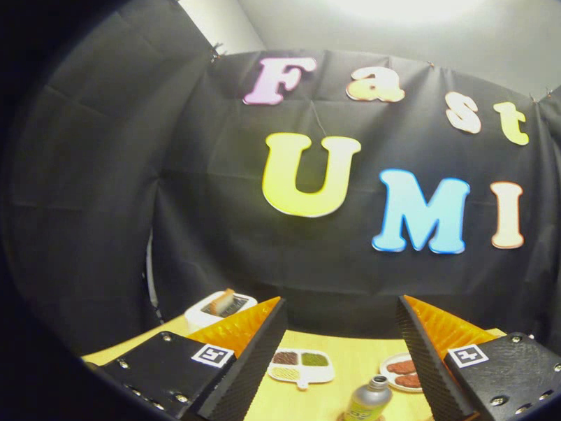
the white tray at <219, 306> to the white divided dish at <302, 366> dist: 251 millimetres
camera range to the white divided dish at <302, 366>: 421 millimetres
the surface at <450, 203> depth (from camera): 605 millimetres
the white tray at <219, 306> distance from viewpoint: 493 millimetres
